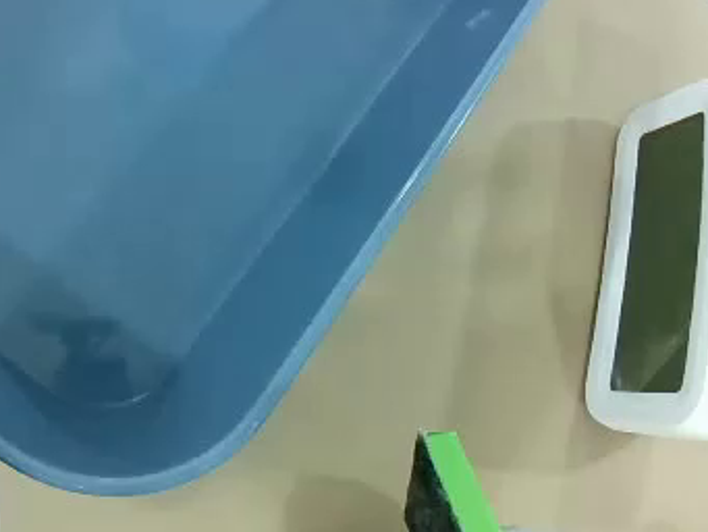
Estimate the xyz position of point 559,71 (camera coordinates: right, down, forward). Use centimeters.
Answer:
(9.0, -8.2, 30.9)

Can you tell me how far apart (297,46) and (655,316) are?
0.165m

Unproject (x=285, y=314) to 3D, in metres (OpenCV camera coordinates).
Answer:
(-0.016, 0.012, 0.178)

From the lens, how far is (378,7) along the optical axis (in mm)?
273

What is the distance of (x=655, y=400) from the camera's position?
0.841ft

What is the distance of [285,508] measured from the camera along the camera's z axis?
0.818 feet

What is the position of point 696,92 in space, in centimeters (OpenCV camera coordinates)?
(13.6, -6.6, 26.9)

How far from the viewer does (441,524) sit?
119 millimetres

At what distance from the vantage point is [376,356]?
26.7 cm

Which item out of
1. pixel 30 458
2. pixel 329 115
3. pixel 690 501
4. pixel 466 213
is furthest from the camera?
pixel 690 501

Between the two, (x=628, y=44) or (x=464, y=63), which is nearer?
(x=464, y=63)

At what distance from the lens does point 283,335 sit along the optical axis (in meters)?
0.166

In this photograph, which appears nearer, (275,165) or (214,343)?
(214,343)

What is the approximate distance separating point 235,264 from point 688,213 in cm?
16.6

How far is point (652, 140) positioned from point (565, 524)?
0.160m

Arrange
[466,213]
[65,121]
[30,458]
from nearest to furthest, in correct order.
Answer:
[30,458] → [65,121] → [466,213]

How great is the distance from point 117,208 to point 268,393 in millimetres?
108

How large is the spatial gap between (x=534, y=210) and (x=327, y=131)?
95 mm

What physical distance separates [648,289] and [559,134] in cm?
7.6

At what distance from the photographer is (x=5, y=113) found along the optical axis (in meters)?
0.221

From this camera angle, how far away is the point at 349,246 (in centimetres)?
17.3

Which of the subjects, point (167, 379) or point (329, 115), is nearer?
point (167, 379)

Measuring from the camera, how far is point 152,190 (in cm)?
23.6
